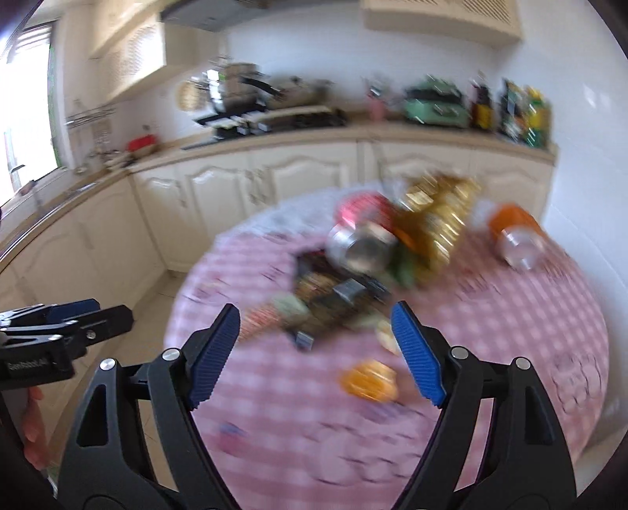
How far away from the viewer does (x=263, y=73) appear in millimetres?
1129

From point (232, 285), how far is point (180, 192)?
963mm

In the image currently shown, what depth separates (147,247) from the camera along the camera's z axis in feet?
3.966

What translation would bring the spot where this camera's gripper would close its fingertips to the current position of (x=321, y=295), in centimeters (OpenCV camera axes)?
(0.5, 1.6, 10.4)

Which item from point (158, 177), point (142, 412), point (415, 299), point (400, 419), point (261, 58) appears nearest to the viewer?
point (400, 419)

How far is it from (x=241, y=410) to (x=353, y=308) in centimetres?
12.7

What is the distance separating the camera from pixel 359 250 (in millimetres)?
228

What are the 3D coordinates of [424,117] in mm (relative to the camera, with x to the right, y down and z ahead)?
(408, -467, 758)

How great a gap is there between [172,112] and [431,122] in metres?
1.657

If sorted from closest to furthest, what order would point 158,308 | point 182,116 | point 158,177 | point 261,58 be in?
1. point 158,177
2. point 261,58
3. point 158,308
4. point 182,116

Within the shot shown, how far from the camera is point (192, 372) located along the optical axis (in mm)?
65

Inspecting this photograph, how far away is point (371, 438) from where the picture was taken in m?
0.118

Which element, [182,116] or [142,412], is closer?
[142,412]

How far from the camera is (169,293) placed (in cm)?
130.9

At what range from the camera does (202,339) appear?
81 millimetres

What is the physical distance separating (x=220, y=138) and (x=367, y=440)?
1.128m

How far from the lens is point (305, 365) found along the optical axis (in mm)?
176

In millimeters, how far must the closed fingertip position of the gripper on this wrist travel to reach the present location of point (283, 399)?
86

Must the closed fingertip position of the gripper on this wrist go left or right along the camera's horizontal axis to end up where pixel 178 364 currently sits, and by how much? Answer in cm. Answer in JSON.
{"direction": "left", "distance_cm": 4.8}

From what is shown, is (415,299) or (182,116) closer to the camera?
(415,299)

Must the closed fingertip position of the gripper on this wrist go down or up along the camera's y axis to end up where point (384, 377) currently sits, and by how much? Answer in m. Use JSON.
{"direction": "down", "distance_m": 0.062}

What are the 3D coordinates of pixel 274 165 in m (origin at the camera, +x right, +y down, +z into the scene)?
(-0.149, -0.282, 0.850)

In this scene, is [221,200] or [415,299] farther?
[221,200]

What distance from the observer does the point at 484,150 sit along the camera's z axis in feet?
2.092

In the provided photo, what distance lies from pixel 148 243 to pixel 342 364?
146.6cm

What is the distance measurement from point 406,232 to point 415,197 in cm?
4.3

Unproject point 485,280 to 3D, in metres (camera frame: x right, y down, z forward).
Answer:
(0.197, 0.044, 0.228)
